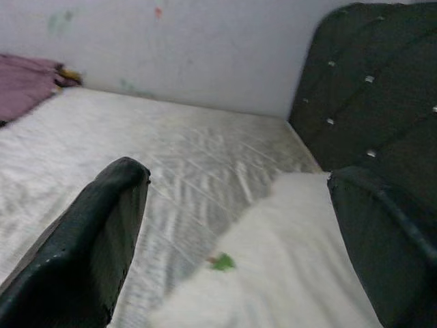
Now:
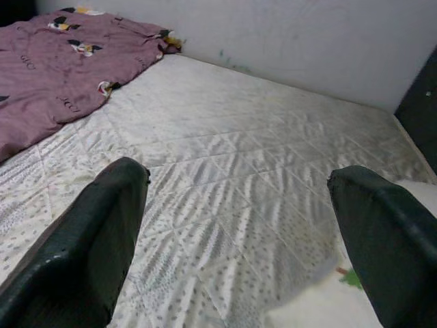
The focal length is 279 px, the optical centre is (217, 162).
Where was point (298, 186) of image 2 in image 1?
[195, 194]
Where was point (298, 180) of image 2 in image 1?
[196, 189]
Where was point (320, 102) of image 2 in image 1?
[222, 117]
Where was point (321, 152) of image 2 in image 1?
[219, 161]
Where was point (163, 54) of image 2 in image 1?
[60, 88]
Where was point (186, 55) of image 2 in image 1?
[87, 87]
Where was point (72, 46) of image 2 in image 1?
out of view
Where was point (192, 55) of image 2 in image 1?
[94, 87]
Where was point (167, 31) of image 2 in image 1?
[63, 65]
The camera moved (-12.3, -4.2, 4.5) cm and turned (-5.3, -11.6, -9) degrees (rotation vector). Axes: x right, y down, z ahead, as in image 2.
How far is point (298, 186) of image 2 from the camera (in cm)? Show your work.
Match in image 1: (195, 194)
Lens distortion: small
Corrected for the turn = (195, 194) rotated by (5.3, 11.6, 9) degrees = (249, 169)
Shift in x = 249 - 298 = -49 px
Pixels from centre = 249 - 217 = 32 px
Depth = (focal length * move right - pixels from centre * move ahead) / shift = (279 * (-12.3) - 32 * 4.5) / (-49) = (-3431.7 - 144) / (-49) = -3575.7 / (-49) = 73.0 cm
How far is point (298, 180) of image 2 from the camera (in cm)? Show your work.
Match in image 1: (196, 189)
Lens distortion: small
Corrected for the turn = (196, 189) rotated by (5.3, 11.6, 9) degrees = (251, 164)
Shift in x = 251 - 298 = -47 px
Pixels from centre = 251 - 217 = 34 px
Depth = (focal length * move right - pixels from centre * move ahead) / shift = (279 * (-12.3) - 34 * 4.5) / (-47) = (-3431.7 - 153) / (-47) = -3584.7 / (-47) = 76.3 cm
